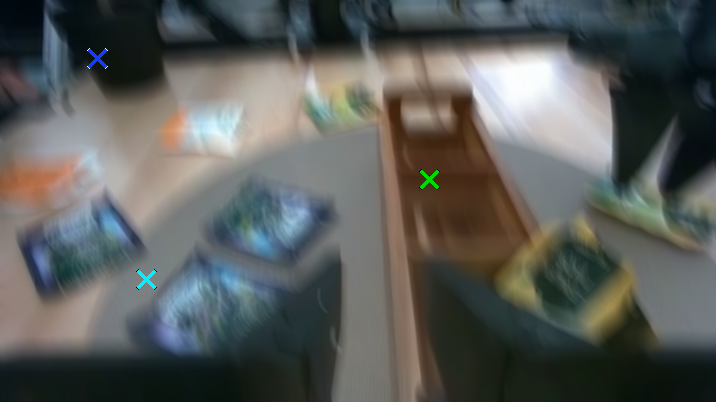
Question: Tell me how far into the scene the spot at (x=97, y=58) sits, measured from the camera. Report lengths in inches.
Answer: ~17.3 in

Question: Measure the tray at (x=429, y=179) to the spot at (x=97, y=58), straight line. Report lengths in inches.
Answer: ~16.8 in

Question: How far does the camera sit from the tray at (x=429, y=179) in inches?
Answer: ~10.0 in

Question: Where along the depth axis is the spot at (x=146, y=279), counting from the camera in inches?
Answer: ~9.3 in

